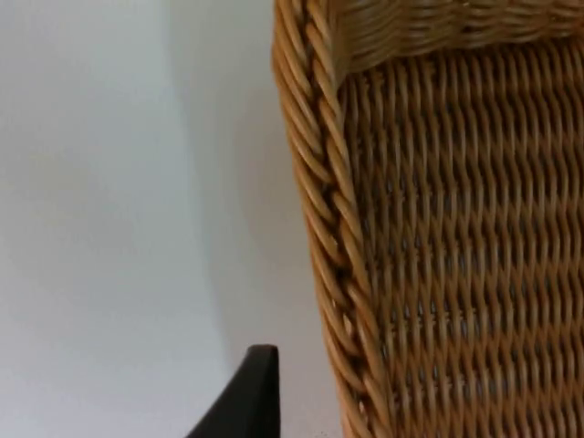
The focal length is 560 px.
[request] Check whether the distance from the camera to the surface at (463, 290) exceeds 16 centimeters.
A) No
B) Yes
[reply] B)
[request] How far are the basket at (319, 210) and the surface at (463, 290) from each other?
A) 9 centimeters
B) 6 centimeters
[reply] A)
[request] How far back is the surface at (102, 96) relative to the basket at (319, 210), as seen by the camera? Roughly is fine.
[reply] 5 centimeters.
